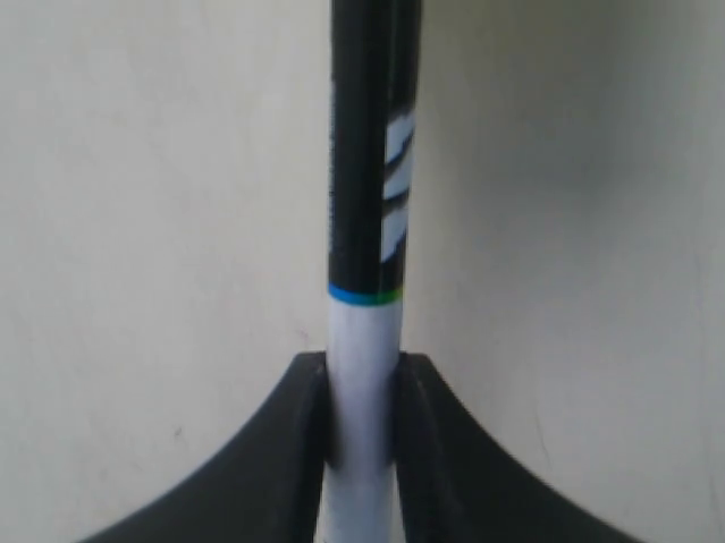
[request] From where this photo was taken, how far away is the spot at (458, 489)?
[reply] 2.8 in
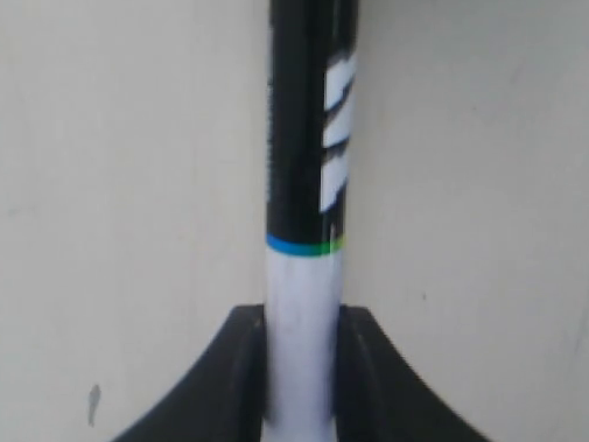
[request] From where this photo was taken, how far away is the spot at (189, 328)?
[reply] 5.6 in
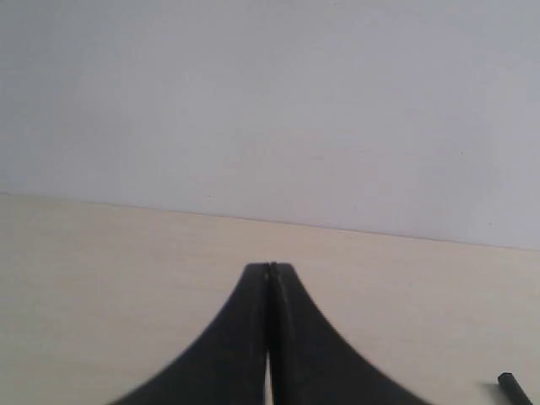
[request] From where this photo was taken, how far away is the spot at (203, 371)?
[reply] 2.6 in
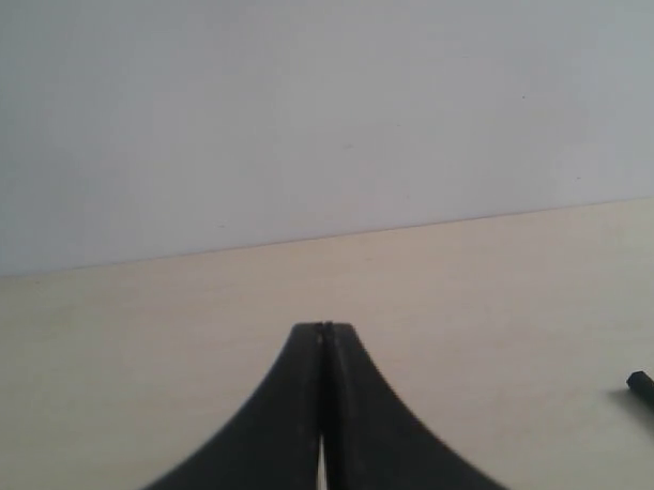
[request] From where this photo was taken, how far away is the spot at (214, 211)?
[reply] 26.2 in
